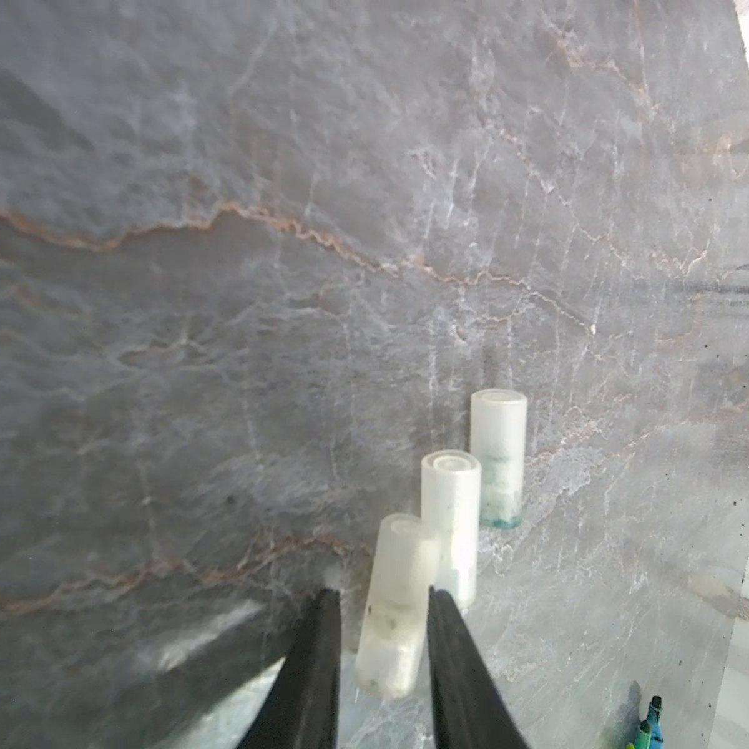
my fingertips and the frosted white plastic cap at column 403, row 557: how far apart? 0.012 m.
